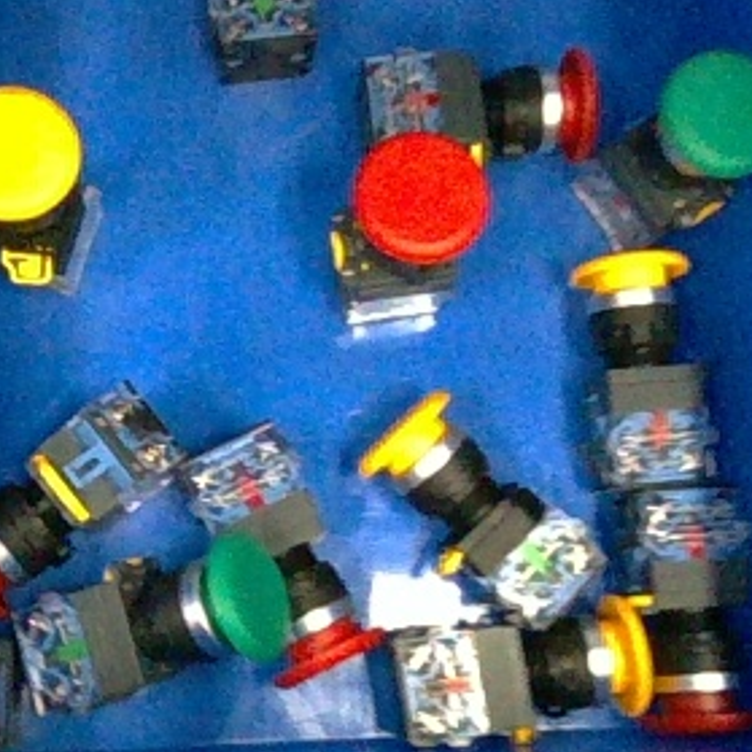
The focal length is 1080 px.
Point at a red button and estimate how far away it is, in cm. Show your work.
Position in the image: (424, 198)
Edges: (351, 198), (489, 198)
Span in the image = 489 − 351 = 138 px
True span ≈ 3.8 cm
Depth = focal length × true span ÷ span in the image = 1080 × 3.8 ÷ 138 = 29.7 cm
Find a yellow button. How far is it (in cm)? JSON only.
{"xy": [9, 149], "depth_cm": 29.2}
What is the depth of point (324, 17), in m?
0.387
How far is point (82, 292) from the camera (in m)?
0.361
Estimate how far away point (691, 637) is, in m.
0.336
